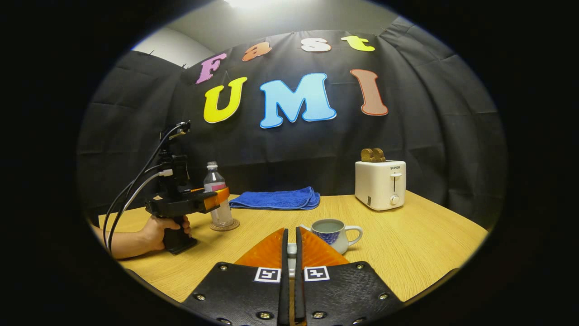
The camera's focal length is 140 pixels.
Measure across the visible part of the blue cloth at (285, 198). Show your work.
Actual size: about 34.5 cm
Endpoints: (235, 198), (320, 198)
Apparent size = 320 - 235 = 85 px
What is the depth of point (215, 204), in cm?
28.0
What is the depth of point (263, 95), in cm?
65.4
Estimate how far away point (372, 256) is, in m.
0.175
